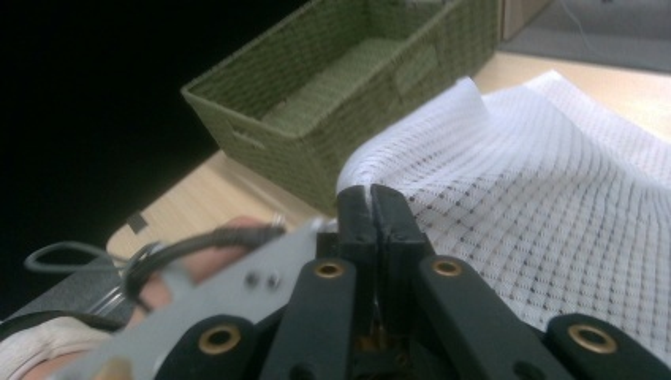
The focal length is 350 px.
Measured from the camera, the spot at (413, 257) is 7.9 centimetres away.
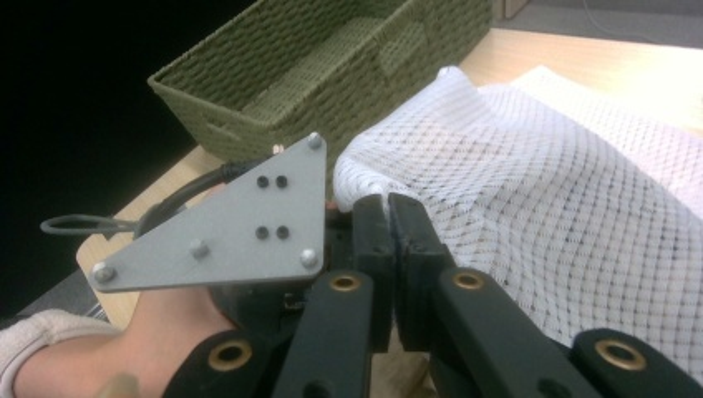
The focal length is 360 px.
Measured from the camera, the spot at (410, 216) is 9.5 centimetres away.
